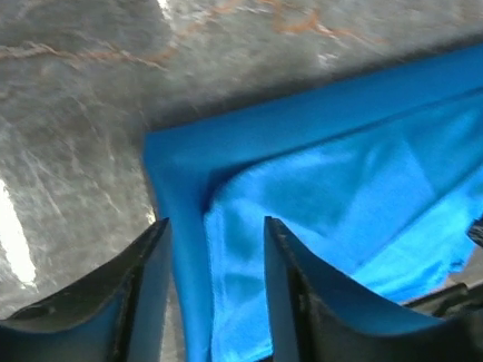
Quick one: is the cloth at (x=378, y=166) leftward of the tool tip?
A. No
B. Yes
A
What distance along the pointing axis separates the jaws from the cloth?
A. 6 cm
B. 3 cm
C. 10 cm
D. 2 cm
A
